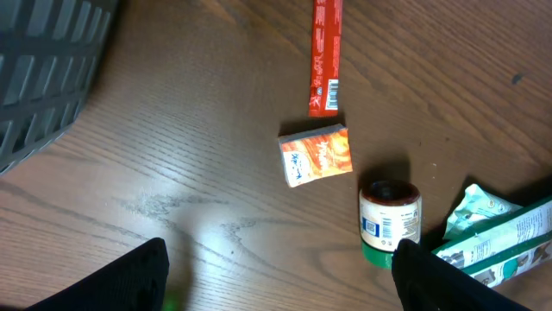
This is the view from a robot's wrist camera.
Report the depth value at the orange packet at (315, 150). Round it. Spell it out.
Twelve inches.

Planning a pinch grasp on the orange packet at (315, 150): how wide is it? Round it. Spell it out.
Two inches.

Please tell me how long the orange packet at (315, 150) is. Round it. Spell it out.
Three inches.

